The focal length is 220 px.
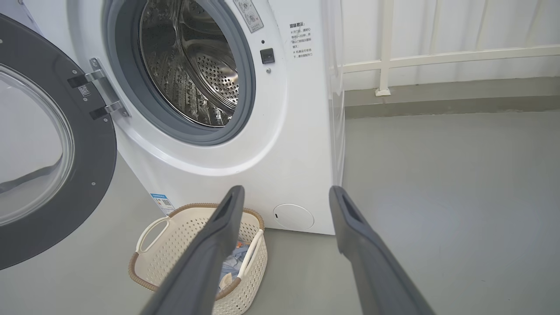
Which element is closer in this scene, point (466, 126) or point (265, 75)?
point (265, 75)

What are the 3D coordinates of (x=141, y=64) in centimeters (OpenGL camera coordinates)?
(-30.6, 20.8, -46.8)

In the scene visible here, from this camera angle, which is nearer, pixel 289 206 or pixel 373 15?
pixel 289 206

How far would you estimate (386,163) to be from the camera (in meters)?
0.735

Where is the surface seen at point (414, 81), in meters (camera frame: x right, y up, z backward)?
(0.663, 0.379, -1.036)

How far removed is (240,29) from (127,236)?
0.746 m

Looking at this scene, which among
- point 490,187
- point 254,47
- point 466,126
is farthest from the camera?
point 466,126

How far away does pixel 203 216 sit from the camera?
0.569 meters

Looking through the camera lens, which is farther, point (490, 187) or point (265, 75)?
point (490, 187)

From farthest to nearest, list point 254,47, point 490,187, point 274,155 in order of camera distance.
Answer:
1. point 490,187
2. point 274,155
3. point 254,47

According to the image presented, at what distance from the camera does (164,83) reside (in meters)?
0.516

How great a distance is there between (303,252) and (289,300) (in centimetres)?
11.2

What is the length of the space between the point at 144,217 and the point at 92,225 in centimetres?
22.9

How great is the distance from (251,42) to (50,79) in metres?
0.375

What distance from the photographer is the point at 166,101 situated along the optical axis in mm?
513

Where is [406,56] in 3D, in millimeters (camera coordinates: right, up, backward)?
(564, 453, -933)

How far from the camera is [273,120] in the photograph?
402 millimetres

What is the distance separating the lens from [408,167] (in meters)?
0.697

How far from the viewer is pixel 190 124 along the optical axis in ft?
1.662

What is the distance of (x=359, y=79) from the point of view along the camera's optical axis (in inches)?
41.34

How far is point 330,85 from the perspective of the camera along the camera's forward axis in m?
0.344

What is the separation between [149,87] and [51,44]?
17.7cm

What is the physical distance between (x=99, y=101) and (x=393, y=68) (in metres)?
1.147
